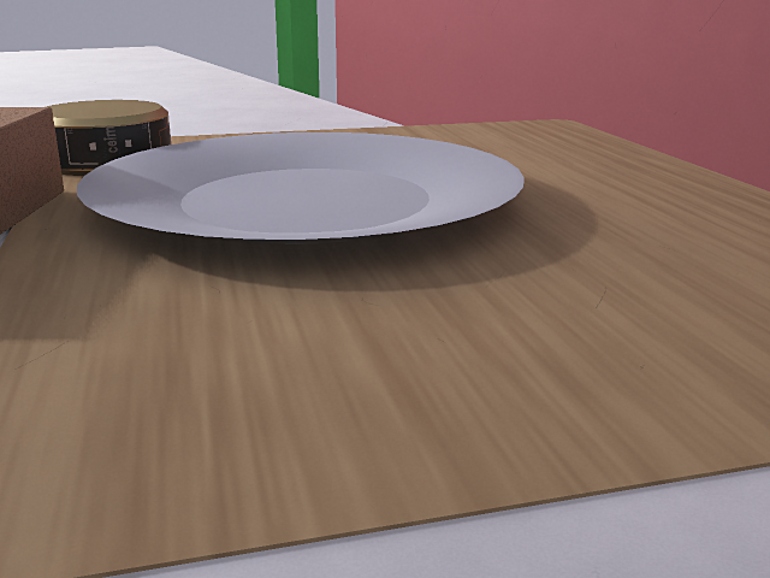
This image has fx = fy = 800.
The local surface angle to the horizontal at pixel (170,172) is 16°.
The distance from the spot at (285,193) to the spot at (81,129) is 139 millimetres.
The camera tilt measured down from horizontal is 22°.
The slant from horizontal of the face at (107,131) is 88°.
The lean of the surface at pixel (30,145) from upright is 0°.
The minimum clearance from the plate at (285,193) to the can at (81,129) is 16 millimetres.
